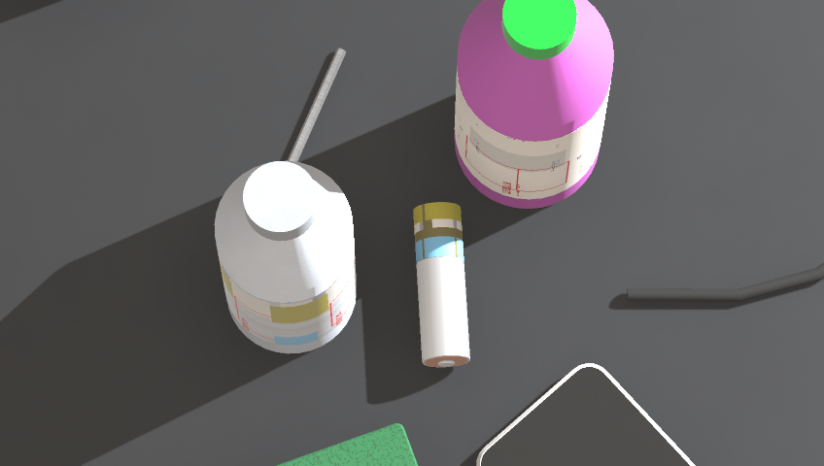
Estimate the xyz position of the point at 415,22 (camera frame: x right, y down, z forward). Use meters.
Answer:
(0.002, -0.095, 1.648)

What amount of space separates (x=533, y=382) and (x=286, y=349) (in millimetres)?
110

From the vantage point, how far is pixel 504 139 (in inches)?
60.39

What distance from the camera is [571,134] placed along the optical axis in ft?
5.027

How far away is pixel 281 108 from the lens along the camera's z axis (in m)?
1.637

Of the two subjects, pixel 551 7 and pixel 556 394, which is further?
pixel 556 394

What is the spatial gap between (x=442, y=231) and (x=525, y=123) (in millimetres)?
104

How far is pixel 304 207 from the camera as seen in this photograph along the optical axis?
147.3 cm

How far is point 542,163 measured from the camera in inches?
61.40

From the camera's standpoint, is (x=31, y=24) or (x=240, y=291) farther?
(x=31, y=24)

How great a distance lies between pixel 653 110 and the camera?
1.637m

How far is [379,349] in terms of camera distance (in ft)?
5.269

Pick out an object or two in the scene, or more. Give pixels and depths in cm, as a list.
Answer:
- bottle (287, 256): 149.4 cm

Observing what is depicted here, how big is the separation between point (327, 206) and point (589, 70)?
0.398 feet

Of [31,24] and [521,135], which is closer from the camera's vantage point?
[521,135]

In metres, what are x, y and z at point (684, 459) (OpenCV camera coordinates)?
(0.118, 0.098, 1.584)

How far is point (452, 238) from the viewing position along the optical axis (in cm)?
160.0

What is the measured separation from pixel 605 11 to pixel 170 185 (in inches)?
8.34
